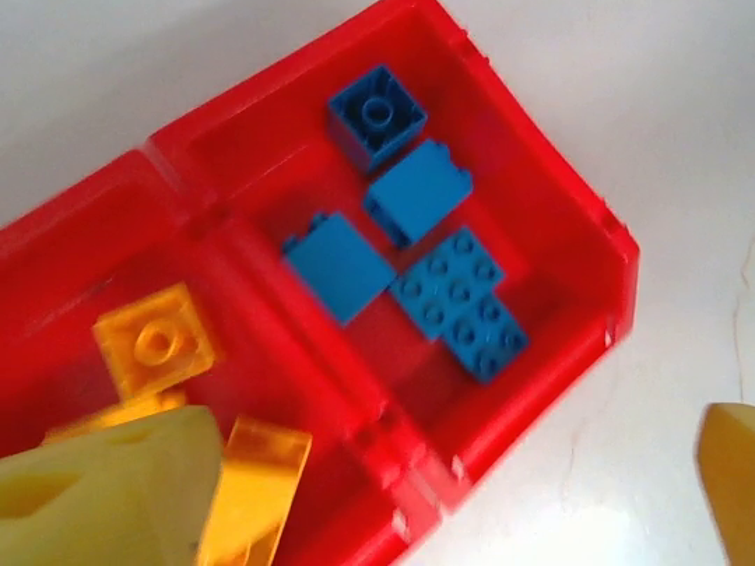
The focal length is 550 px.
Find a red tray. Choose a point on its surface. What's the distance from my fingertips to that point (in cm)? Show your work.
Where the fingertips would meet: at (457, 434), depth ≈ 9.4 cm
Red tray: at (559, 372), depth ≈ 23.9 cm
Ahead = object depth - fingertip depth = 23.9 - 9.4 = 14.5 cm
Right of the fingertips ≈ 4.7 cm
Down from the fingertips ≈ 2.7 cm
Straight-line distance = sqrt(ahead^2 + right^2 + down^2) = sqrt(14.5^2 + 4.7^2 + 2.7^2) = 15.5 cm
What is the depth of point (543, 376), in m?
0.236
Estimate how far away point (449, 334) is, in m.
0.251
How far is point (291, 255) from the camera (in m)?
0.229
